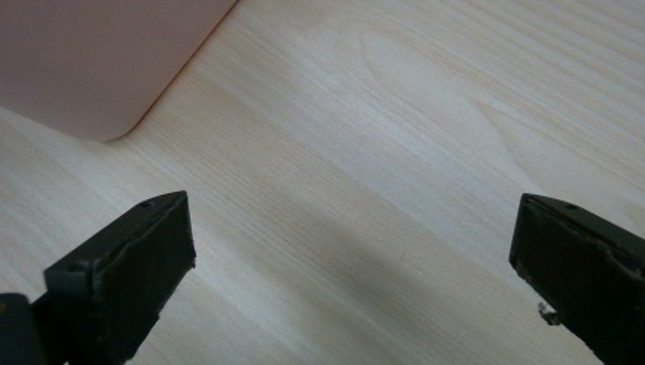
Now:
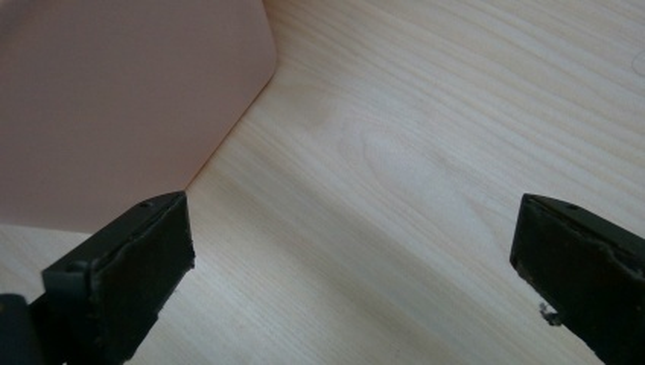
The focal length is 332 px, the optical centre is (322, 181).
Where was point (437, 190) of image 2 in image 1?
[441, 91]
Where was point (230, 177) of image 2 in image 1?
[214, 80]
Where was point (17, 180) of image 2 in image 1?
out of view
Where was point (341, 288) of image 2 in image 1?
[340, 192]
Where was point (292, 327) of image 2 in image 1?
[288, 235]
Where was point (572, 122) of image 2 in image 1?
[581, 22]
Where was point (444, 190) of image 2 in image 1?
[449, 91]
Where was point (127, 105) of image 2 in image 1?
out of view
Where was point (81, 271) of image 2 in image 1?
on the gripper
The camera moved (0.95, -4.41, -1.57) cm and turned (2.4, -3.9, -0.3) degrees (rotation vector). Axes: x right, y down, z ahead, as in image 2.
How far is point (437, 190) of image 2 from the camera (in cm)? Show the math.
Same point in image 1: (441, 91)
Lens distortion: small
Corrected for the turn = (441, 91) rotated by (-2.4, 3.9, 0.3) degrees = (466, 104)
Parallax in y = 104 - 190 = -86 px
Pixels from centre = 104 - 181 = -77 px
Depth = (focal length * move down - pixels from centre * move ahead) / parallax = (332 * (-4.41) - (-77) * (-1.57)) / (-86) = (-1464.12 - 120.89) / (-86) = -1585.01 / (-86) = 18.4 cm
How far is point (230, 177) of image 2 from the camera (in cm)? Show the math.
Same point in image 1: (214, 80)
Lens distortion: small
Corrected for the turn = (214, 80) rotated by (-2.4, 3.9, 0.3) degrees = (240, 96)
Parallax in y = 96 - 177 = -81 px
Pixels from centre = 96 - 181 = -85 px
Depth = (focal length * move down - pixels from centre * move ahead) / parallax = (332 * (-4.41) - (-85) * (-1.57)) / (-81) = (-1464.12 - 133.45) / (-81) = -1597.57 / (-81) = 19.7 cm
